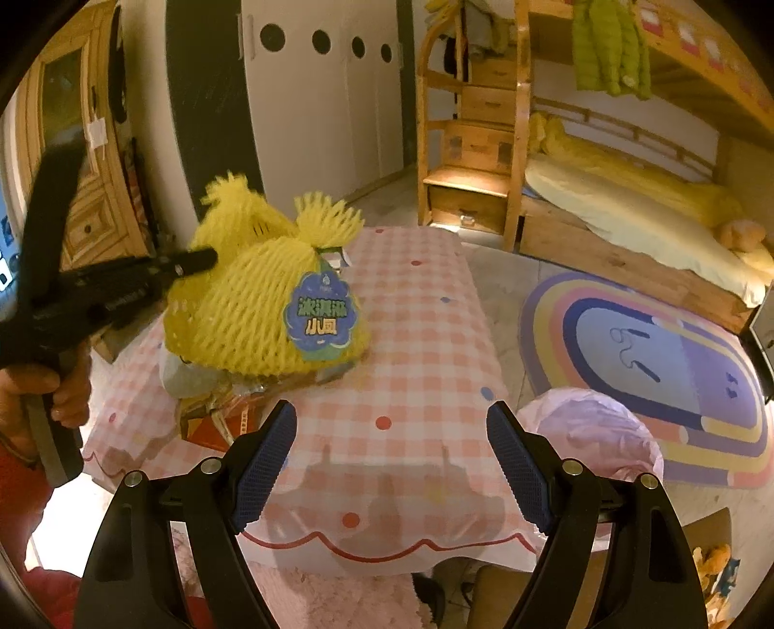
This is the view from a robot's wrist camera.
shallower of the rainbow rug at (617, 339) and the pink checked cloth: the pink checked cloth
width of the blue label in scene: 5.6 centimetres
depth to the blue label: 22.2 centimetres
